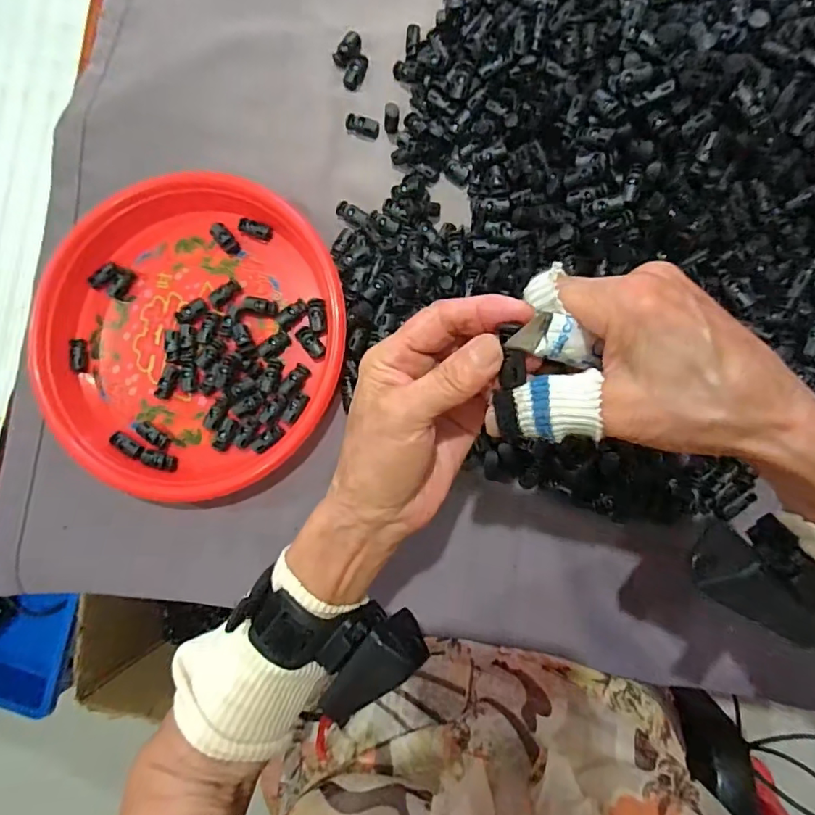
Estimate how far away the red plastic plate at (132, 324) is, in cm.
40.4
